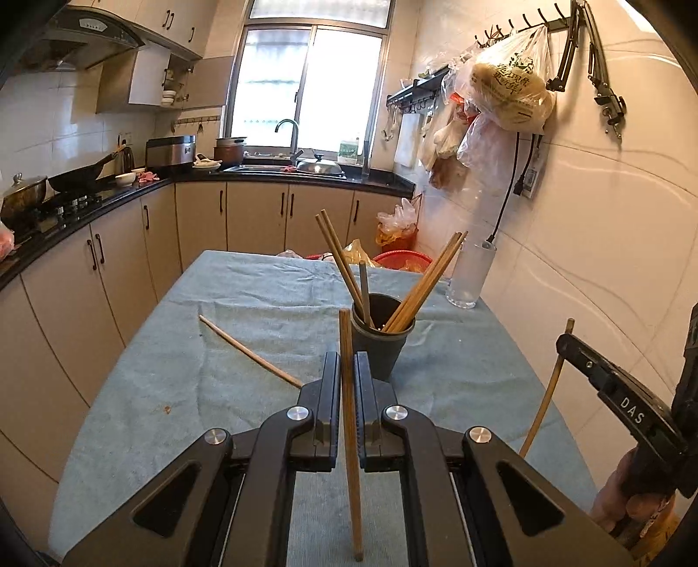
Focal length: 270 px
Along the camera's viewing axis, the point at (549,300) is five hundred ten millimetres out.
Along the camera's viewing axis, the point at (471,230) is eight hundred seventy-eight millimetres out.
Along the camera's viewing axis, the point at (385,498) is two hundred fourteen millimetres out.
Along the camera's viewing axis, the point at (294,121) is one thousand five hundred fifty-two millimetres out.
Along the camera's viewing axis, the point at (513,122) is four hundred eighty-three millimetres out.
Along the camera's viewing axis, the point at (425,378) is three hundred seventy-seven millimetres out.
The point at (203,145) lies at roughly one thousand six hundred ten millimetres from the camera.
The estimated distance from the point at (471,230) to the point at (513,122) is four hundred forty-eight millimetres.
